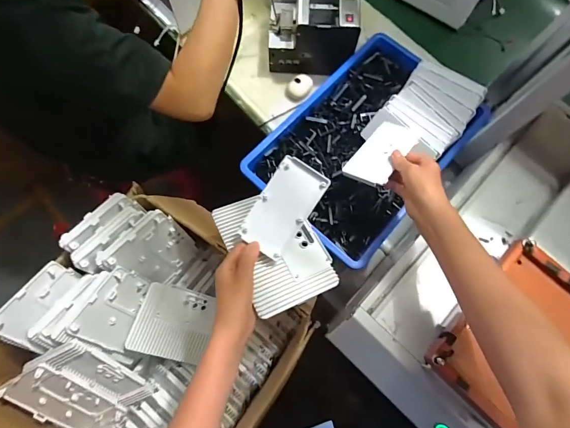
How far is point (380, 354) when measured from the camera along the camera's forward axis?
1.643 feet

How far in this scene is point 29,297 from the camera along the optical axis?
55.1cm

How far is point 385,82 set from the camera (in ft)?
2.32

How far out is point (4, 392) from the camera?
0.59m

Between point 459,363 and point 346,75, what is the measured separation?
55.1cm

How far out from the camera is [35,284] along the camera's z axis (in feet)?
1.82

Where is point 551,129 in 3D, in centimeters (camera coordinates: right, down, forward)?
(45.8, -14.7, 58.9)

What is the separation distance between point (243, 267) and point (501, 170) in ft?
1.48

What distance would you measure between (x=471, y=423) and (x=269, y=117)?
634 millimetres

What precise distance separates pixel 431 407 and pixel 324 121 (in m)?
0.51

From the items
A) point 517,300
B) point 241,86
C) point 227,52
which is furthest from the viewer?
point 241,86

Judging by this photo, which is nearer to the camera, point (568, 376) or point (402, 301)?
point (568, 376)

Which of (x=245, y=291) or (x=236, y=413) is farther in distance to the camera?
(x=236, y=413)

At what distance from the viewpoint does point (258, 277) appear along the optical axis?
0.49 meters

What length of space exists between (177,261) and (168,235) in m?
0.09

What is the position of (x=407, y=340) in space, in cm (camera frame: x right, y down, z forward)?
(17.6, 18.2, 49.4)

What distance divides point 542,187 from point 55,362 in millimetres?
857

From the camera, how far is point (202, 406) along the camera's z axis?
387mm

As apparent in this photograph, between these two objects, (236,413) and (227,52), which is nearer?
(227,52)

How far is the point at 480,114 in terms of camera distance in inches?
26.98

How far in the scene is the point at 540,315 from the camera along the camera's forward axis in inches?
13.18

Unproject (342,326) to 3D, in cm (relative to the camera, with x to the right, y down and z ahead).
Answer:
(8.6, 16.8, 51.4)

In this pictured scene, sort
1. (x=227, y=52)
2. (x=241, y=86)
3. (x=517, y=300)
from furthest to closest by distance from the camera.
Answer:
1. (x=241, y=86)
2. (x=227, y=52)
3. (x=517, y=300)
